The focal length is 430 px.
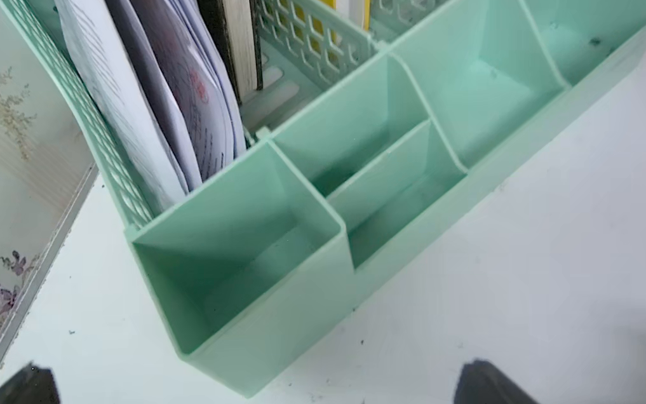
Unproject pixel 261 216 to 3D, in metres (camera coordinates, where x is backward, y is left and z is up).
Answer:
(-0.248, 0.037, -0.007)

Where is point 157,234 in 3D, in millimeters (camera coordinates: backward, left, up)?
(-207, 83, -15)

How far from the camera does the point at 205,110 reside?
196 millimetres

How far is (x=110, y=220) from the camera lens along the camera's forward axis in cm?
31.4

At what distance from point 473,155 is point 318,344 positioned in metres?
0.139

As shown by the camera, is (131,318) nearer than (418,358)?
No

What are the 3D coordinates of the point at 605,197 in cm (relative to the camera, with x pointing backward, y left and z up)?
(-27.3, -15.8, 0.5)

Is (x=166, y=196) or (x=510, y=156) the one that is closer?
(x=166, y=196)

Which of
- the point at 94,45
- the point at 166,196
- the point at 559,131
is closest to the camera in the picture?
the point at 94,45

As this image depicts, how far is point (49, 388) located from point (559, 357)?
0.229 meters

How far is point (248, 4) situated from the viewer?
0.279 metres

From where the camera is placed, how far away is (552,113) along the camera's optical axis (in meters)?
0.265

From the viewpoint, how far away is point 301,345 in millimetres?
241

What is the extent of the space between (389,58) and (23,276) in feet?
1.144

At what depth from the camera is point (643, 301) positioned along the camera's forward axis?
24.7 cm

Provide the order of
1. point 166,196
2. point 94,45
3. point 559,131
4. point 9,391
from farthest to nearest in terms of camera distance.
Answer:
point 559,131, point 166,196, point 94,45, point 9,391

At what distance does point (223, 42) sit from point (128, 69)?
0.132 meters

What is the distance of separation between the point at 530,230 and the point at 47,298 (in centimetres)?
31.8

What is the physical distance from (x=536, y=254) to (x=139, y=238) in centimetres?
21.5

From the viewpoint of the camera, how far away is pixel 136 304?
0.282 metres

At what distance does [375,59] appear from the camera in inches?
9.00

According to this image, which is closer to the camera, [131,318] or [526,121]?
[526,121]

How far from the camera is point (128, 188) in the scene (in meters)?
0.227
